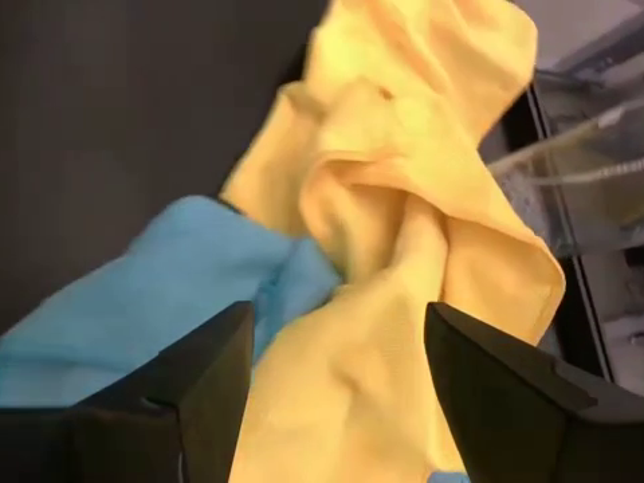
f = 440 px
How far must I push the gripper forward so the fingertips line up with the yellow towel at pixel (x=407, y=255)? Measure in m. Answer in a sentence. The forward distance from the fingertips along the tool axis to the yellow towel at pixel (x=407, y=255) is 0.077 meters.
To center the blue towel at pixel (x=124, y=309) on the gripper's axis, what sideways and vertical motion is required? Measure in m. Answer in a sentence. Aligning the claw with the blue towel at pixel (x=124, y=309) in the gripper's frame takes 0.078 meters left and 0.026 meters down.
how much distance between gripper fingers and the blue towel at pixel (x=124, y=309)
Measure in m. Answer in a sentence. The distance from the fingertips to the blue towel at pixel (x=124, y=309) is 0.097 meters.
